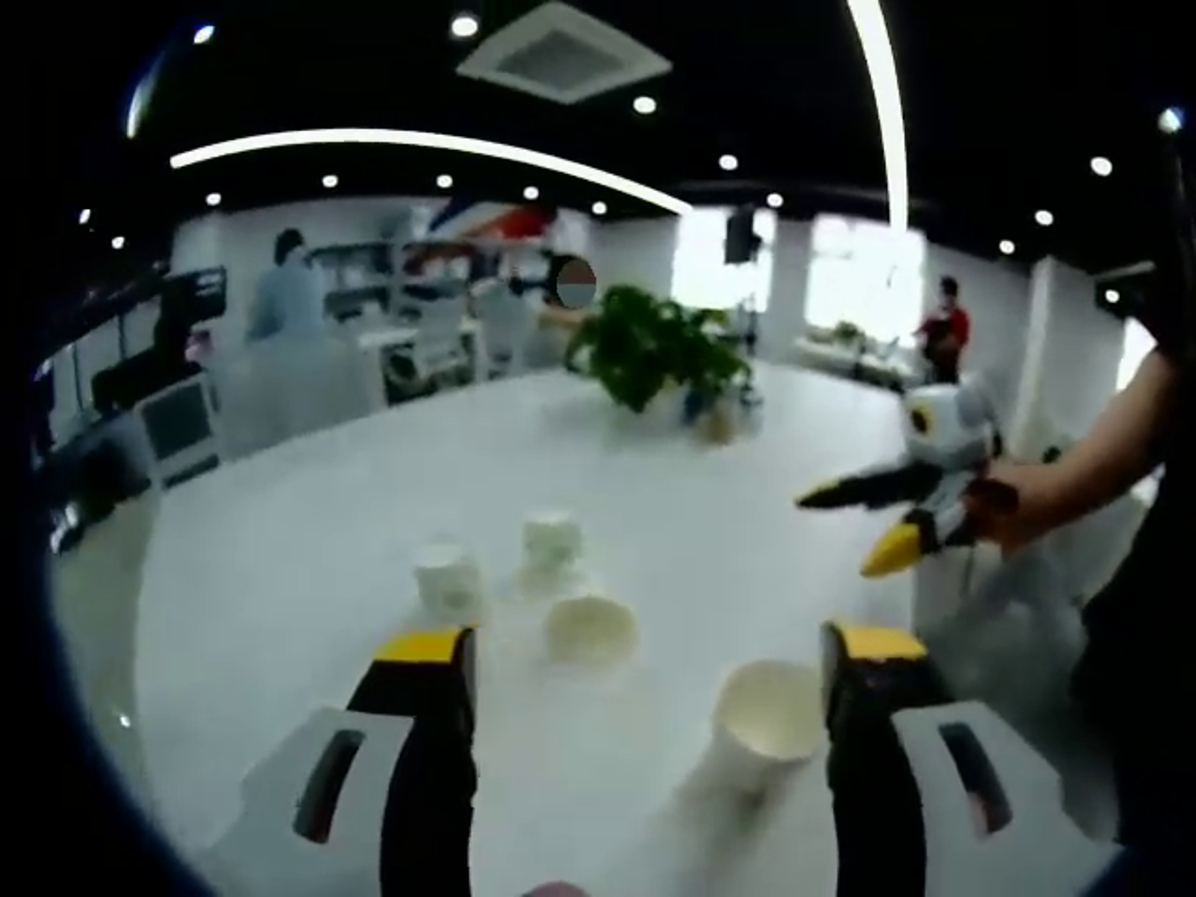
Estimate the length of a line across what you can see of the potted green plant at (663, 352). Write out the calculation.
Real span ≈ 22.9 cm
Opposite edges: (646, 408), (679, 305)
Span in pixels = sqrt((679 - 646)^2 + (408 - 305)^2) = 108 px
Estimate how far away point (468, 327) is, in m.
2.645
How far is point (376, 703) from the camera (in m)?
0.060
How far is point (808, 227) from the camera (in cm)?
438.1
